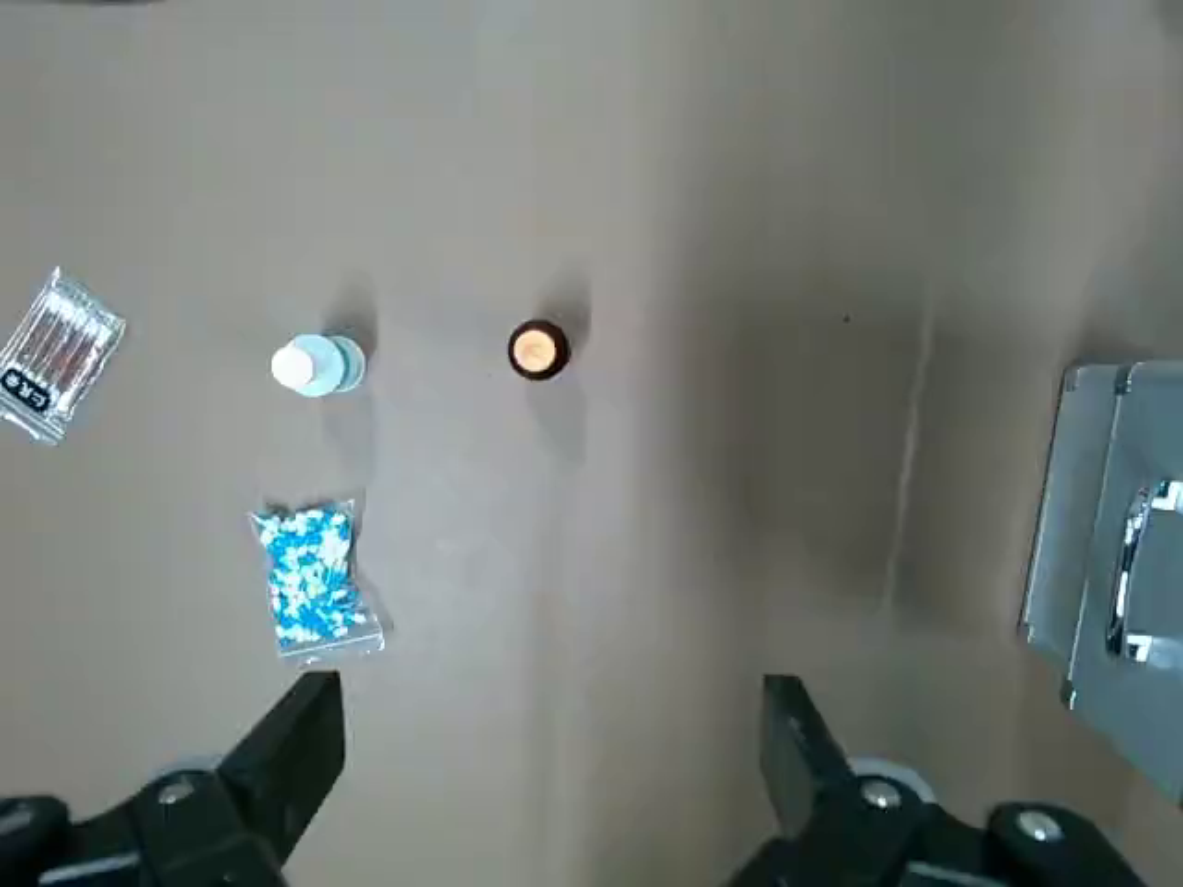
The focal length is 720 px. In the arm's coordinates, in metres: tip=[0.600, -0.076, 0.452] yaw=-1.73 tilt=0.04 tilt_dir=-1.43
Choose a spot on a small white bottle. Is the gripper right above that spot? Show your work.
Small white bottle: at (315, 364)
Where the gripper would land: (575, 451)
Error right in the image: about -0.183 m
Error up in the image: about 0.073 m
Image right, in the arm's axes = (cos(yaw), sin(yaw)) = (cos(-1.73), sin(-1.73)) = (-0.159, -0.987)
Image up, in the arm's axes = (-sin(yaw), cos(yaw)) = (0.987, -0.159)
Move = error right * image right + error up * image up = -0.183 * (-0.159, -0.987) + 0.073 * (0.987, -0.159) = (0.101, 0.169) m
Target = tip + move = (0.600, -0.076) + (0.101, 0.169) = (0.701, 0.093) m
Length of the move = sqrt(0.101^2 + 0.169^2) = 0.197 m
Lined up (within 0.02 m)? 0.197 >= 0.02, so no
